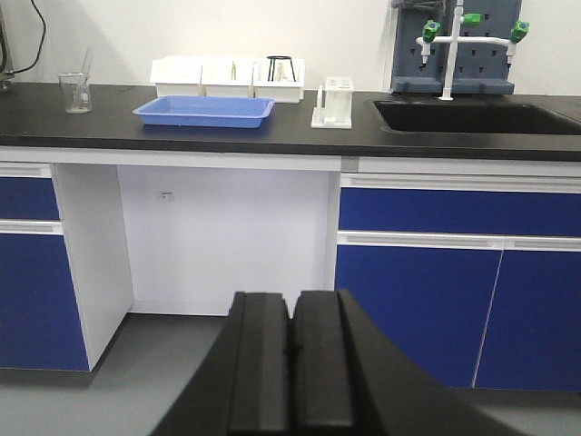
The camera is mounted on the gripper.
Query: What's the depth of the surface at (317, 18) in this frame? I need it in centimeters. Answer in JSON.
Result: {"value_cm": 156}
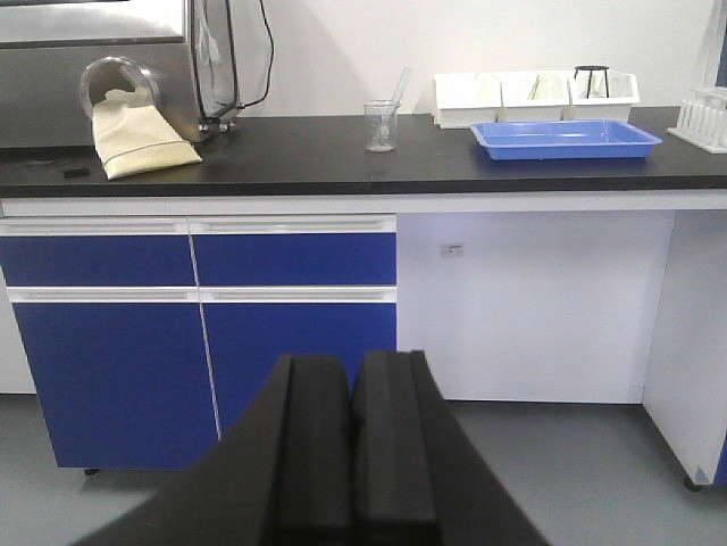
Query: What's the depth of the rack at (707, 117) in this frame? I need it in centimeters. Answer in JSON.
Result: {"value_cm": 111}
